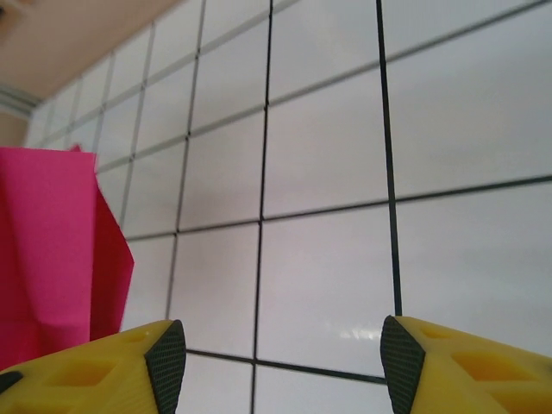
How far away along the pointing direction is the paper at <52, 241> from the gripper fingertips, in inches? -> around 3 inches
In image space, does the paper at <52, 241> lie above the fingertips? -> yes
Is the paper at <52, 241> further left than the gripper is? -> yes
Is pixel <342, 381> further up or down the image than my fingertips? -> down
